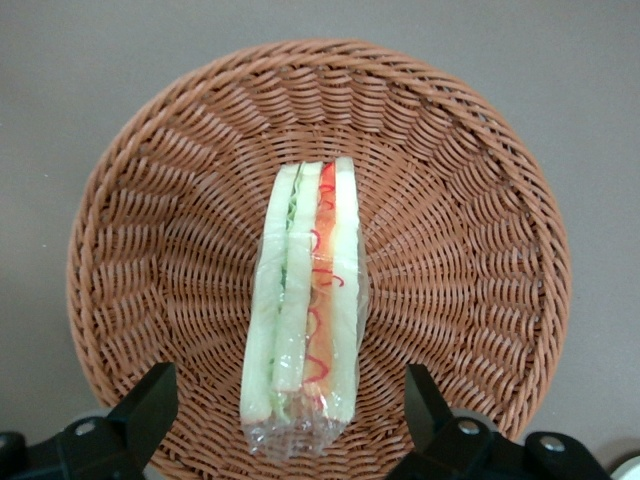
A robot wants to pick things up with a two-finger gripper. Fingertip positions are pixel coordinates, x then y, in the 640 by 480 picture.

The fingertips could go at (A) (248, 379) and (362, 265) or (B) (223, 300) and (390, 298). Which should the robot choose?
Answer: B

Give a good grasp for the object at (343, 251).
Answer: [[231, 293], [380, 297]]

